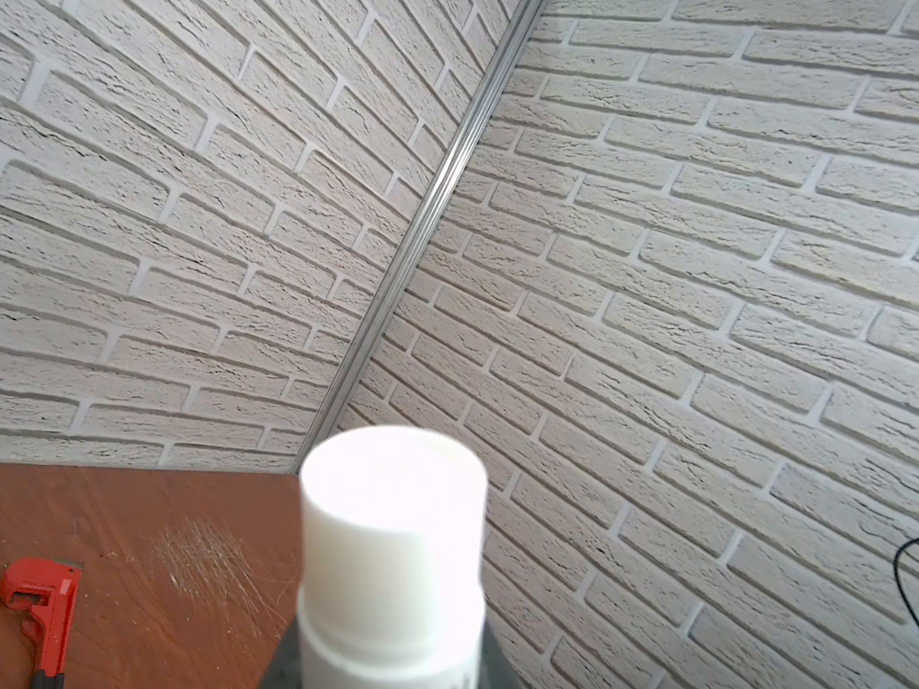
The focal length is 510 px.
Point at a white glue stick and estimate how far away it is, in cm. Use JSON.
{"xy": [394, 486], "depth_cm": 6.4}
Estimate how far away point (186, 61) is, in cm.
57.9
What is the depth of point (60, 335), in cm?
60.8
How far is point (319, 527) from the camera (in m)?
0.061
